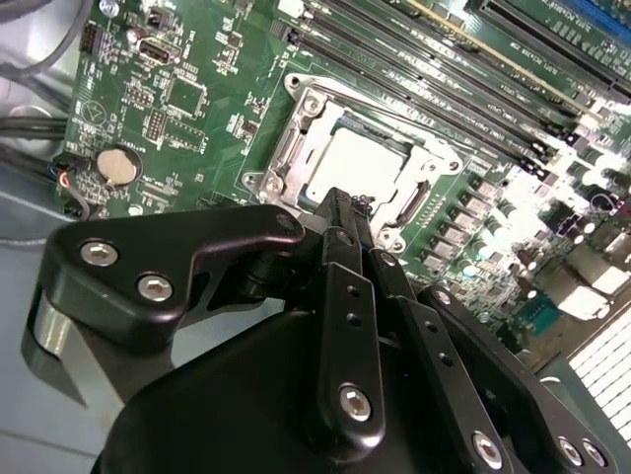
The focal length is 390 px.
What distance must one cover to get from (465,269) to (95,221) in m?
0.206

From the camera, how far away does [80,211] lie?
8.43 inches

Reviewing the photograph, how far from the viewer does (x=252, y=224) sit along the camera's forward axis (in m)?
0.103

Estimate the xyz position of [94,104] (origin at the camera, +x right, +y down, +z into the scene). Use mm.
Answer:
(-110, -66, 194)

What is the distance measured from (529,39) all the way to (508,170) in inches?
2.55

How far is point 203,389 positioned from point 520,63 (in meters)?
0.198

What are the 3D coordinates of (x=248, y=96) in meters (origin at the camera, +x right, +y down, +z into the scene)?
(-0.032, -0.068, 0.192)

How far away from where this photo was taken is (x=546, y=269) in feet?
0.784

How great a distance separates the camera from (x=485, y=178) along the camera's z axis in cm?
21.2

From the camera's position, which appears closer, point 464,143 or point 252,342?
point 252,342

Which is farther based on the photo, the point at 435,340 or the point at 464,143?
the point at 464,143

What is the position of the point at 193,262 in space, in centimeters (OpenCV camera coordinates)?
(-2.5, 0.6, 8.2)

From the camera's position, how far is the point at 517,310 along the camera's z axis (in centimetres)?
25.8

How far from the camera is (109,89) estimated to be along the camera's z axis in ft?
0.624

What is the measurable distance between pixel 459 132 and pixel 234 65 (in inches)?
4.60

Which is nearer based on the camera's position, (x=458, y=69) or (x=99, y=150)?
(x=458, y=69)

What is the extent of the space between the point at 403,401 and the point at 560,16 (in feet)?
0.616

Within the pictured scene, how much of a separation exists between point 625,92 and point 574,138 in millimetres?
30

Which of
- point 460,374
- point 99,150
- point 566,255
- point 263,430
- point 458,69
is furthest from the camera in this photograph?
point 566,255

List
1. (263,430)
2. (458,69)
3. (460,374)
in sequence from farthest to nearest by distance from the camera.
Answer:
(458,69), (460,374), (263,430)

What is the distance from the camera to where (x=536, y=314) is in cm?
25.1

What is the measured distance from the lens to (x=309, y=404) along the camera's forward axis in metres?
0.064

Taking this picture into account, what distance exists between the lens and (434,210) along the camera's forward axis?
22.2 cm
